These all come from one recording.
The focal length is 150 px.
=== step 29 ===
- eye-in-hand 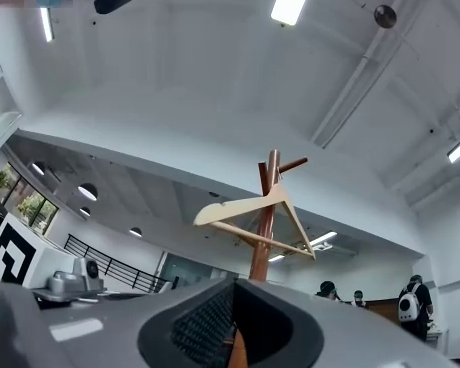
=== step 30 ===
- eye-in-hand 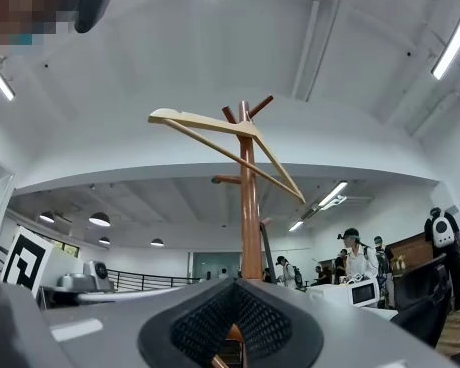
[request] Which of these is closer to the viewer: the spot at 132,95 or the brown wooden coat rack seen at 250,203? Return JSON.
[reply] {"answer": "brown wooden coat rack seen at 250,203"}
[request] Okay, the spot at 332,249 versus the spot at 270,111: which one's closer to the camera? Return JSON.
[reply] {"answer": "spot at 270,111"}
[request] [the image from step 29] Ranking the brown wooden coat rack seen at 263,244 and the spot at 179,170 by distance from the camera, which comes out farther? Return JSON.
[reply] {"answer": "spot at 179,170"}
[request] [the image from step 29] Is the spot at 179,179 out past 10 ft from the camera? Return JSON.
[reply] {"answer": false}
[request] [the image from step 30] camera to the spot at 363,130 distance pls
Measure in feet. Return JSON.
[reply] {"answer_ft": 5.6}
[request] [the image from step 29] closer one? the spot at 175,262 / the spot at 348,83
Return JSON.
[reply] {"answer": "spot at 348,83"}
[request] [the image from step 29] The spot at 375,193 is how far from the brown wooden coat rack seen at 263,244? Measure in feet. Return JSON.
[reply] {"answer_ft": 8.6}
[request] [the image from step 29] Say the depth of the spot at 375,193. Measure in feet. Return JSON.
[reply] {"answer_ft": 5.7}
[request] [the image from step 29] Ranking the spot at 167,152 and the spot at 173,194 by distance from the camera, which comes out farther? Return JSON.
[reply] {"answer": "spot at 173,194"}
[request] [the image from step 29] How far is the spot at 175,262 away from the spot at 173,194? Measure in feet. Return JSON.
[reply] {"answer_ft": 10.0}
